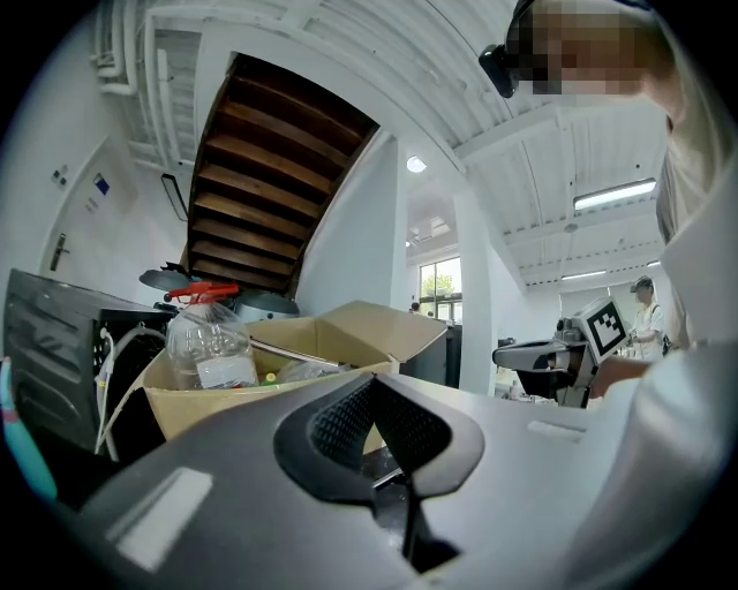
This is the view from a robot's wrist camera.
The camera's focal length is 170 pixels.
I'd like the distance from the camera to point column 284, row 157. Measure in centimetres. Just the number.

113.4

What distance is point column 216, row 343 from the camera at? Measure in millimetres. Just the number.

322

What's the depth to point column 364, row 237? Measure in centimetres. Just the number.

110.3

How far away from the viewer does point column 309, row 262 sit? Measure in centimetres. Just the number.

200.5

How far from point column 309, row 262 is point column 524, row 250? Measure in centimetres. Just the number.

386.2

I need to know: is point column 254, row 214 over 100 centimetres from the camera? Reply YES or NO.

YES.

